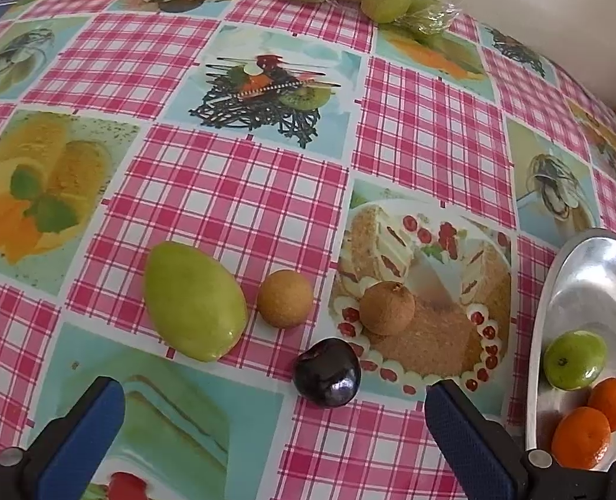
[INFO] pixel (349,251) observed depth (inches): 7.4
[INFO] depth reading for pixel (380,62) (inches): 10.2
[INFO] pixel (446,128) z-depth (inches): 9.5
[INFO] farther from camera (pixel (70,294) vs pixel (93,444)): pixel (70,294)
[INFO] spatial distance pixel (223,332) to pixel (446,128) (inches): 8.3
